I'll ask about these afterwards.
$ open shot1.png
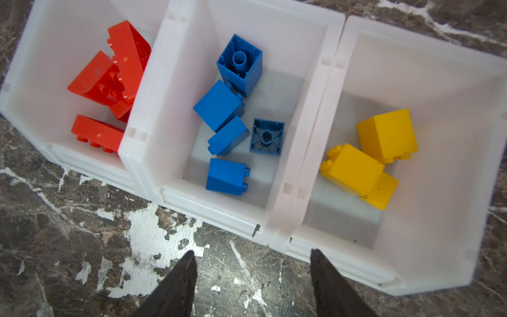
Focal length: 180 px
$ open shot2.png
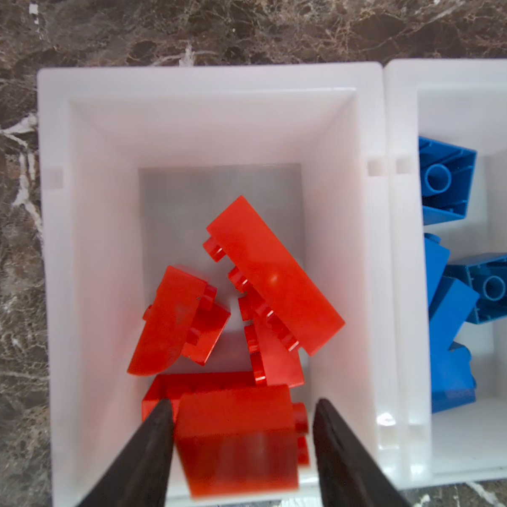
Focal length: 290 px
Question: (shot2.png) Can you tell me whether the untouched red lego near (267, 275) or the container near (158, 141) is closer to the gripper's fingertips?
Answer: the untouched red lego

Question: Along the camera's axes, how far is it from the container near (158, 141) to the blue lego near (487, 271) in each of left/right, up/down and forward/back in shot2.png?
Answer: right 18.1 cm, then down 5.9 cm, then forward 3.0 cm

